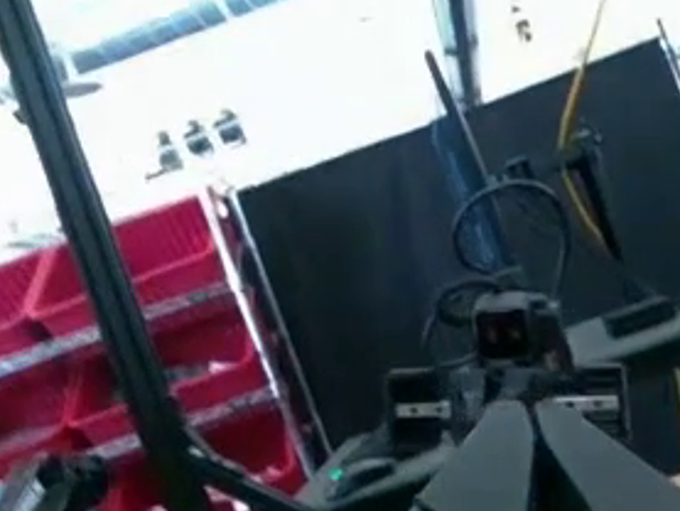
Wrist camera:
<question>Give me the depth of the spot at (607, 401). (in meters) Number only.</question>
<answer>0.55</answer>
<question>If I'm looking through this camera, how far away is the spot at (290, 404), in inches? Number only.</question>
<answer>105</answer>
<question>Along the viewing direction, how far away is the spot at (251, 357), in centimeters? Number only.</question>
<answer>265</answer>
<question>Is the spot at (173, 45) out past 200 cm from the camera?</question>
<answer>Yes</answer>
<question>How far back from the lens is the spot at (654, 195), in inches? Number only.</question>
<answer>90</answer>
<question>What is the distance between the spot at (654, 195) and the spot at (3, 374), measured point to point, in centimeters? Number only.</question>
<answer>215</answer>
